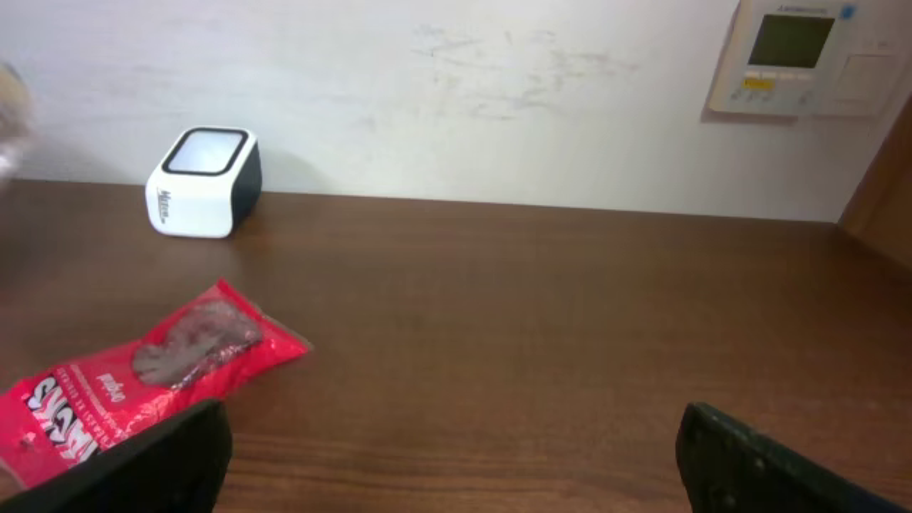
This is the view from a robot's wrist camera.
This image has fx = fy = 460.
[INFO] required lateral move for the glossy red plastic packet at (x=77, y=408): left
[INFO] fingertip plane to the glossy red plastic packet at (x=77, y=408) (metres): 0.117
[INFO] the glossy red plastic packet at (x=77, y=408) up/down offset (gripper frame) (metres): 0.107 down
